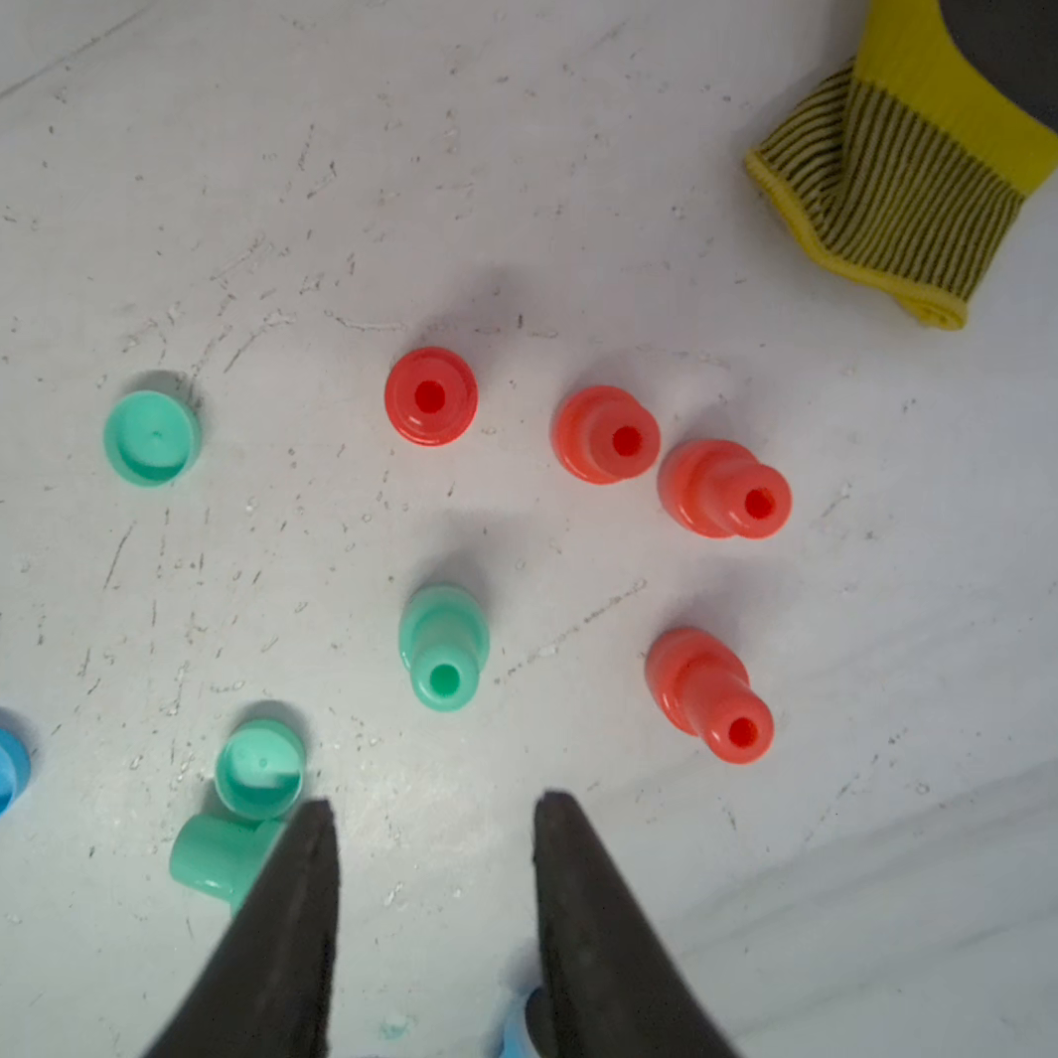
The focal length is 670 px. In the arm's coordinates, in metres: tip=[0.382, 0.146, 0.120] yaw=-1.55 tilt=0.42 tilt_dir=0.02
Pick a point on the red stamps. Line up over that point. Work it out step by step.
Red stamps: pixel (604, 436)
Where the gripper would land: (437, 653)
Gap right in the image ~ 0.041 m
Gap up in the image ~ 0.051 m
Image right, in the arm's axes = (cos(yaw), sin(yaw)) = (cos(-1.55), sin(-1.55)) = (0.021, -1.000)
Image up, in the arm's axes = (-sin(yaw), cos(yaw)) = (1.000, 0.021)
Move = gap right * image right + gap up * image up = 0.041 * (0.021, -1.000) + 0.051 * (1.000, 0.021) = (0.052, -0.040) m
Target = tip + move = (0.382, 0.146) + (0.052, -0.040) = (0.434, 0.106) m
Distance to move = sqrt(0.052**2 + (-0.040)**2) = 0.066 m
Lined up before the move (within 0.02 m)? 0.066 >= 0.02, so no
